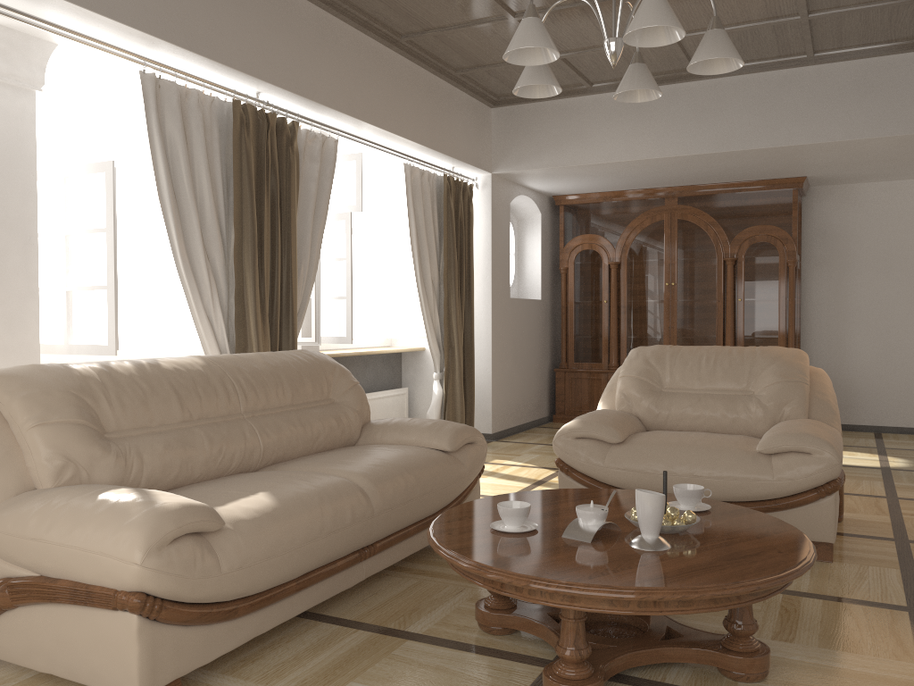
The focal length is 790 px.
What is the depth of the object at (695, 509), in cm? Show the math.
Endpoints: (667, 505), (711, 508)
Physical size: about 15.0 cm
Size in pixels = sqrt((711 - 667)^2 + (508 - 505)^2) = 44 px
Depth = focal length * physical size / size in pixels = 790 * 15.0 / 44 = 269.3 cm
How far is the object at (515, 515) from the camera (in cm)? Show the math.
Endpoints: (497, 510), (530, 510)
Physical size: about 10.1 cm
Size in pixels = 530 - 497 = 33 px
Depth = focal length * physical size / size in pixels = 790 * 10.1 / 33 = 241.8 cm
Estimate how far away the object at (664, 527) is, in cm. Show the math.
Endpoints: (625, 518), (700, 520)
Physical size: about 23.2 cm
Size in pixels = sqrt((700 - 625)^2 + (520 - 518)^2) = 75 px
Depth = focal length * physical size / size in pixels = 790 * 23.2 / 75 = 244.4 cm
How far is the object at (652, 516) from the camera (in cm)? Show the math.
Endpoints: (654, 491), (648, 551)
Physical size: about 17.4 cm
Size in pixels = sqrt((654 - 648)^2 + (551 - 491)^2) = 60 px
Depth = focal length * physical size / size in pixels = 790 * 17.4 / 60 = 229.1 cm
